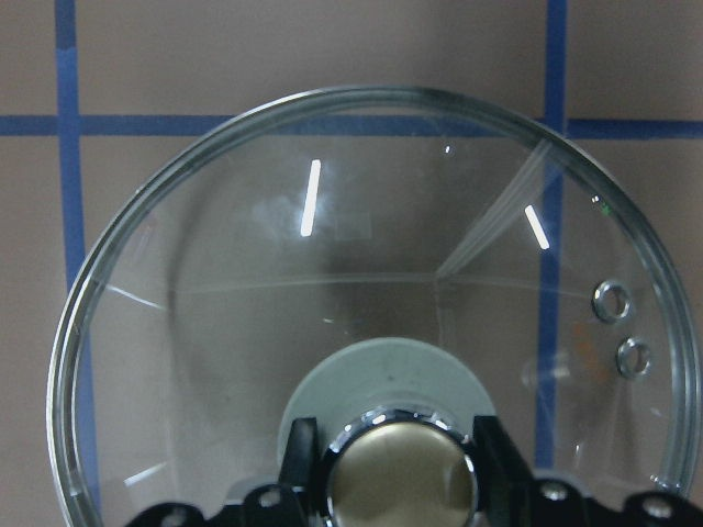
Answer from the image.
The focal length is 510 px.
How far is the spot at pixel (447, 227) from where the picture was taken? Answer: 23.8 cm
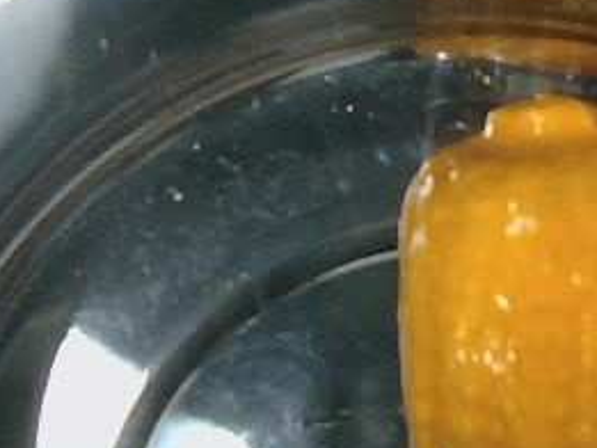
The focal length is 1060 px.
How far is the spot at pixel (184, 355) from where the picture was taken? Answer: 19.8 cm
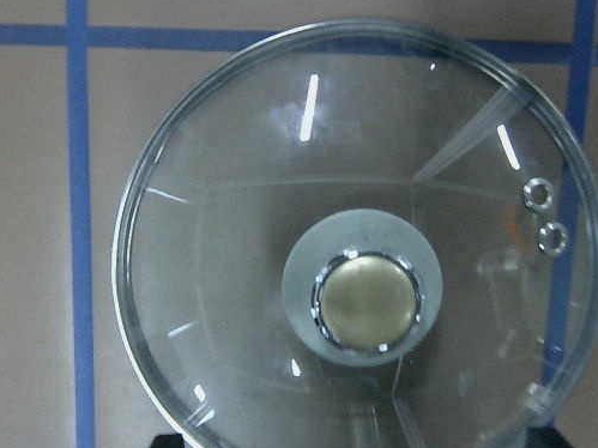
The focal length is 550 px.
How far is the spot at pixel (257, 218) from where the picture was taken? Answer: 27.9 cm
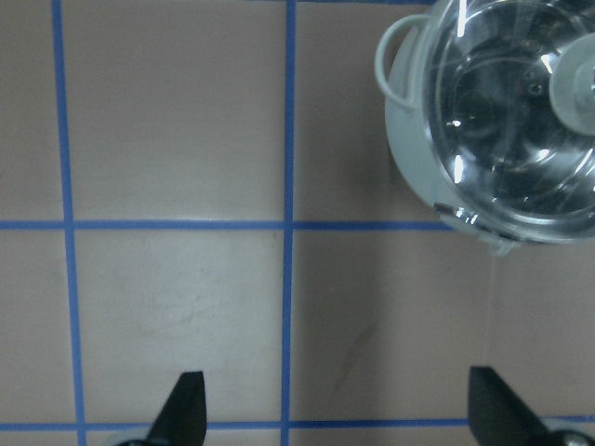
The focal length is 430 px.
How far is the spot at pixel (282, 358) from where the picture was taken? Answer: 50.1 cm
